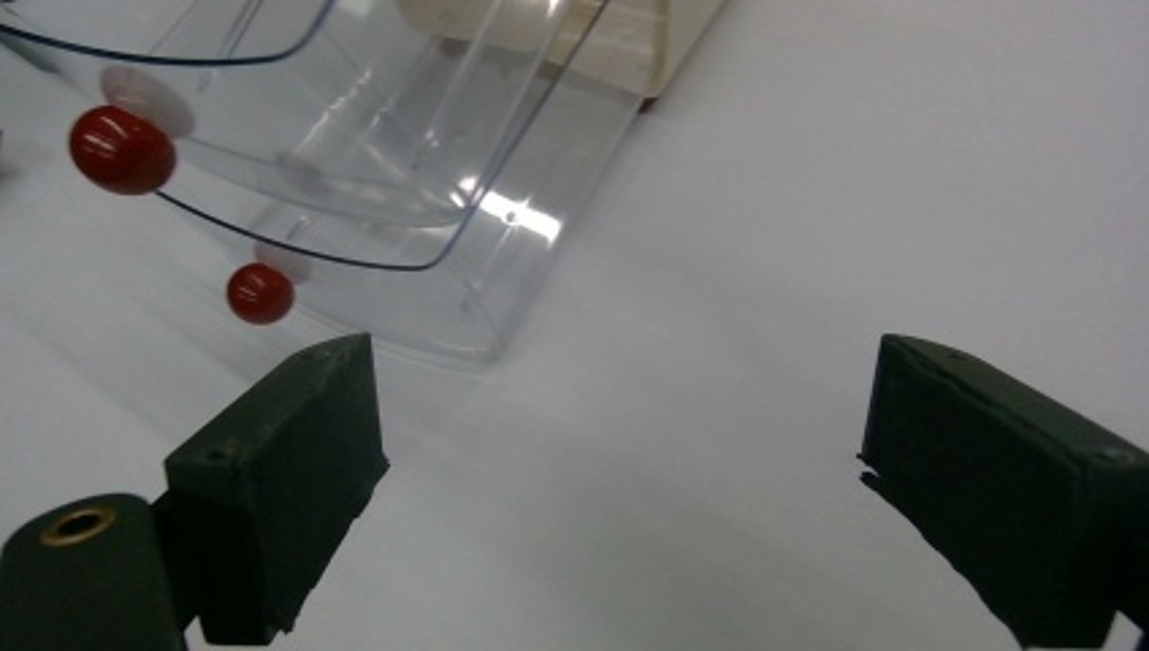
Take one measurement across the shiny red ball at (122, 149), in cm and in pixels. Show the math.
Actual size ≈ 1.5 cm
Edge pixels: (103, 188), (138, 117)
Apparent size = sqrt((138 - 103)^2 + (188 - 117)^2) = 79 px
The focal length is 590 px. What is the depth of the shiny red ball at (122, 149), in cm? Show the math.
Depth = focal length * actual size / apparent size = 590 * 1.5 / 79 = 11.2 cm
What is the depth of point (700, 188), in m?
0.218
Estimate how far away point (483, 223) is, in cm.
21.4
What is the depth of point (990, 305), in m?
0.184
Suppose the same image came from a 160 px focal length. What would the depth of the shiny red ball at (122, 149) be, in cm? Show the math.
Depth = focal length * actual size / apparent size = 160 * 1.5 / 79 = 3.0 cm
